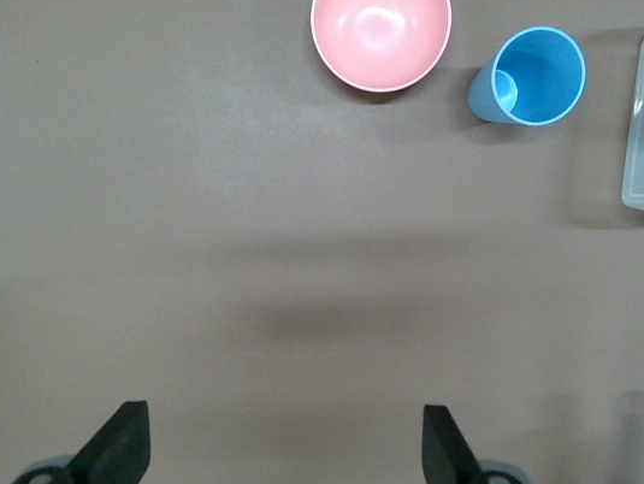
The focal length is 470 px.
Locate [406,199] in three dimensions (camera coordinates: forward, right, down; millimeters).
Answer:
(525, 95, -48)

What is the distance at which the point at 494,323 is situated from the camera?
1.802 feet

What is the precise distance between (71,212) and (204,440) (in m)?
0.31

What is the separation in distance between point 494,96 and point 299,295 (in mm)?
291

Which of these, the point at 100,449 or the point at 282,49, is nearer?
the point at 100,449

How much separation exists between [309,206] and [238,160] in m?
0.09

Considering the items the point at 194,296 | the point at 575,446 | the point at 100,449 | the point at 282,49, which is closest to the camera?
the point at 100,449

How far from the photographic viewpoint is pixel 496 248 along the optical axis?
1.756 feet

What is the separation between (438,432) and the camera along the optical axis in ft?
0.42

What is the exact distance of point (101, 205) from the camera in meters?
0.52

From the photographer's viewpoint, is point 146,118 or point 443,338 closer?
point 146,118

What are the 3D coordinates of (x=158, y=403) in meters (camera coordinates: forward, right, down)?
(0.557, -0.197, 0.195)

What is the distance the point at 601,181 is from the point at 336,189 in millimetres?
301

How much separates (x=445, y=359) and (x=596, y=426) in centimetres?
21.4

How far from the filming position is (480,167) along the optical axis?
1.709 feet

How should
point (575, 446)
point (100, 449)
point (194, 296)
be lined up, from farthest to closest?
1. point (575, 446)
2. point (194, 296)
3. point (100, 449)

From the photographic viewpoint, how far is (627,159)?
1.701 feet

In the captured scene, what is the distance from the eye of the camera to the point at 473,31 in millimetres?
498

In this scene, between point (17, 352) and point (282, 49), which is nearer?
point (282, 49)

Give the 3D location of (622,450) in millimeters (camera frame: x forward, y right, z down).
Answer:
(579, 378, 263)

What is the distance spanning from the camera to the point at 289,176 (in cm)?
51.8

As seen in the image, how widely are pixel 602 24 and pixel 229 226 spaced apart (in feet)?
1.52

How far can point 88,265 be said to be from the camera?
1.736 ft
